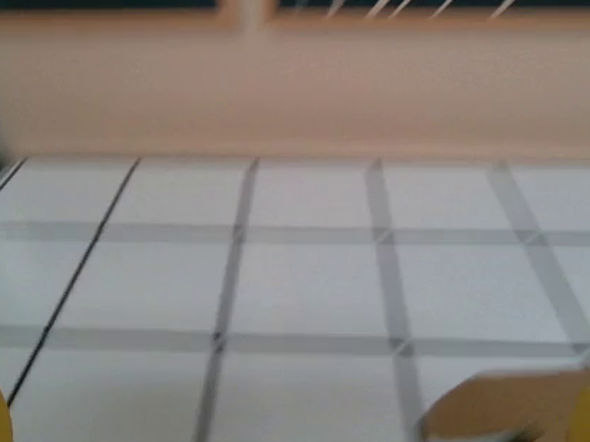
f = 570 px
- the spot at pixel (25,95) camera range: 488 millimeters
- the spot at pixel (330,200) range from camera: 425 millimeters
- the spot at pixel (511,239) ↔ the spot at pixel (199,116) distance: 274 millimeters
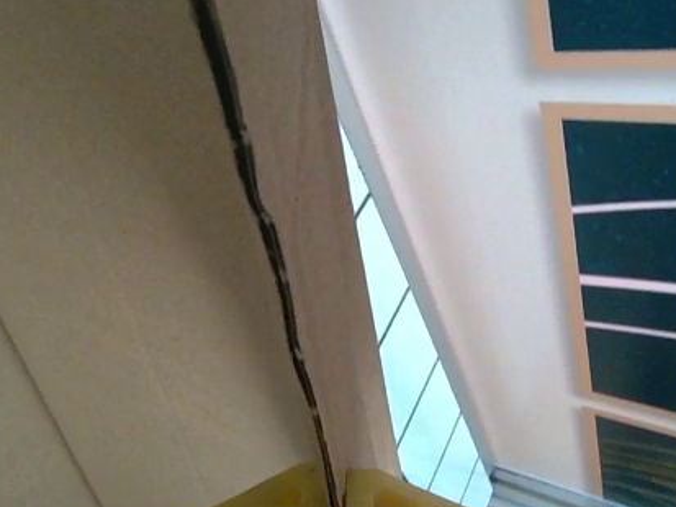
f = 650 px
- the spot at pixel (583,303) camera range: 474 millimeters
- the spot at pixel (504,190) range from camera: 416 millimeters
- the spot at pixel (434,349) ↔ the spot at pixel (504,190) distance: 179 millimeters
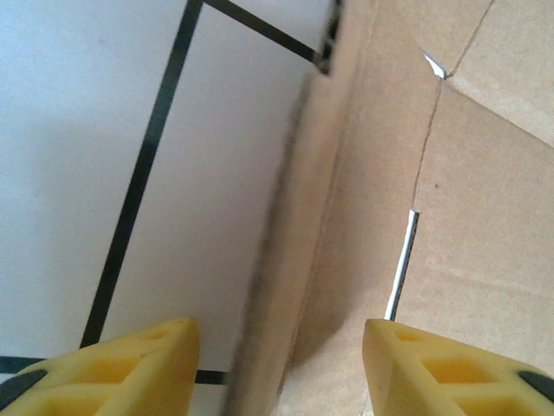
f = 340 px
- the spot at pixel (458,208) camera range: 136 millimeters
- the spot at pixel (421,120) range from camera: 120 millimeters
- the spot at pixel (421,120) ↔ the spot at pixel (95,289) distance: 115 millimeters
